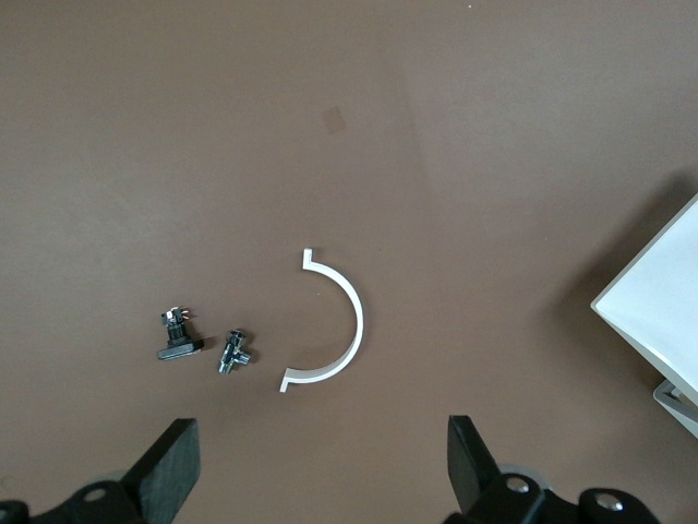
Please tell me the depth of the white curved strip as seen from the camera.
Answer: Roughly 562 mm
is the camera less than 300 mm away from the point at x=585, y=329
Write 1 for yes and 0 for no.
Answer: 0
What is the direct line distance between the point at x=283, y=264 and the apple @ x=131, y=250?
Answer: No apple in view, so I can't say.
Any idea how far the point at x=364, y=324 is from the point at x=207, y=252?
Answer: Roughly 231 mm
